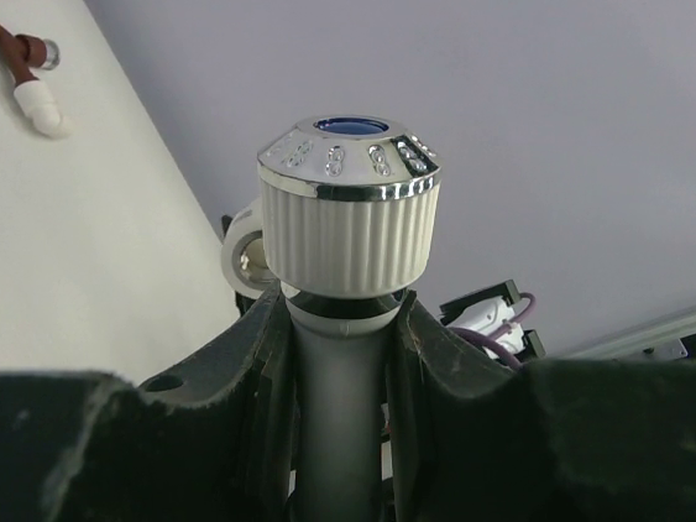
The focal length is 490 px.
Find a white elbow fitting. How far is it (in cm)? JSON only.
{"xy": [35, 98], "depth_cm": 54.4}
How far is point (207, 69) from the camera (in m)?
0.816
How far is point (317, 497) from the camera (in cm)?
11.2
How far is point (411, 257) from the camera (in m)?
0.098
